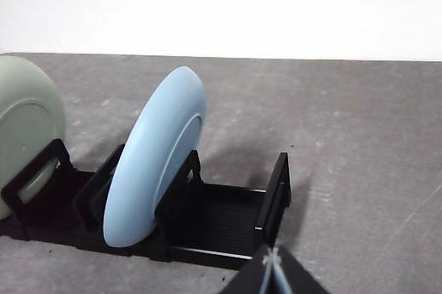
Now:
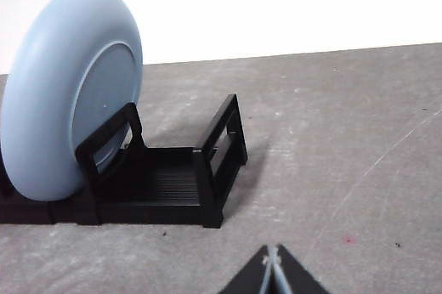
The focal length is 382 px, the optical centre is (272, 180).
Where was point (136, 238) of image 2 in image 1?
[200, 280]
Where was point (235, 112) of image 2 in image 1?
[285, 169]
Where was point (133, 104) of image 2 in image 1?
[196, 151]
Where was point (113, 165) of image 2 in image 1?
[178, 206]
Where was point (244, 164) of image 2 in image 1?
[288, 206]
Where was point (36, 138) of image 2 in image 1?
[131, 216]
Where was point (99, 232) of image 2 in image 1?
[169, 270]
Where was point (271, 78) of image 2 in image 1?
[312, 93]
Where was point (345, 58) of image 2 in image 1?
[385, 73]
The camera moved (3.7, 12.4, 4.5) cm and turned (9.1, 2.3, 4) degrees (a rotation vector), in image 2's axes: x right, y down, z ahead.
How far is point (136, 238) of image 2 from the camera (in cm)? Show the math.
In image 1: (200, 280)
Lens distortion: small
With the camera's turn undone = (200, 280) rotated by (-9.1, -2.3, -4) degrees = (189, 355)
Parallax in y = 355 − 238 = 117 px
Pixels from centre = 355 − 180 = 175 px
Depth = (focal length × move down − pixels from centre × move ahead) / parallax = (382 × 12.4 − 175 × 4.5) / 117 = (4736.8 − 787.5) / 117 = 3949.3 / 117 = 33.8 cm
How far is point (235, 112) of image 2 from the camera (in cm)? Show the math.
In image 1: (285, 169)
Lens distortion: small
With the camera's turn undone = (285, 169) rotated by (-9.1, -2.3, -4) degrees = (271, 230)
Parallax in y = 230 − 112 = 118 px
Pixels from centre = 230 − 180 = 50 px
Depth = (focal length × move down − pixels from centre × move ahead) / parallax = (382 × 12.4 − 50 × 4.5) / 118 = (4736.8 − 225) / 118 = 4511.8 / 118 = 38.2 cm
